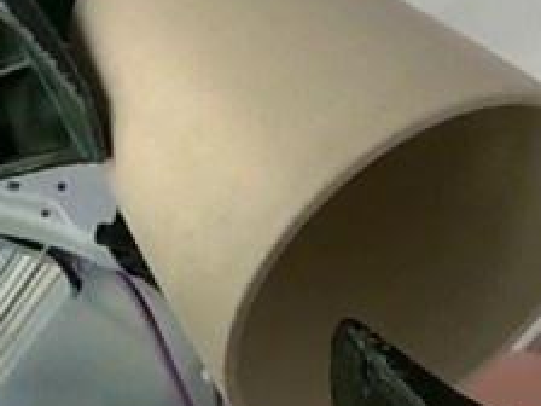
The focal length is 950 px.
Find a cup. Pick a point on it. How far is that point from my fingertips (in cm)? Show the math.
Where the fingertips would meet: pixel (138, 340), depth ≈ 14.9 cm
Cup: pixel (324, 180), depth ≈ 13.6 cm
Forward = object depth − fingertip depth = 13.6 − 14.9 = -1.3 cm
Right of the fingertips ≈ 2.7 cm
Down from the fingertips ≈ -2.5 cm
Straight-line distance = √(forward² + right² + down²) = √((-1.3)² + 2.7² + (-2.5)²) = 3.9 cm
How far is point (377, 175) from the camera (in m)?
0.20
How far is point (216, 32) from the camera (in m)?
0.17
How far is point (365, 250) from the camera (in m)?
0.20
